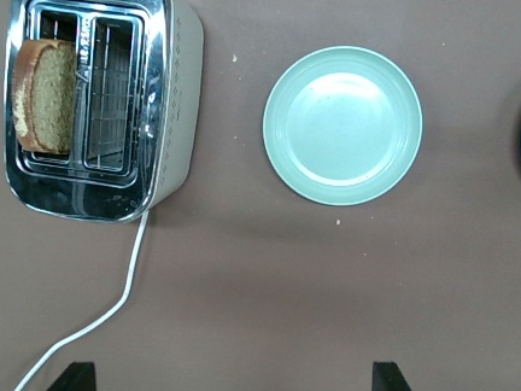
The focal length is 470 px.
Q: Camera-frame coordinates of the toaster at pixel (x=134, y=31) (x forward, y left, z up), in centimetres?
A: 42.2, 11.9, 14.7
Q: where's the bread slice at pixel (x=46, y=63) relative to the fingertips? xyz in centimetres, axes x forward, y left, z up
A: 24.7, 18.4, 17.8
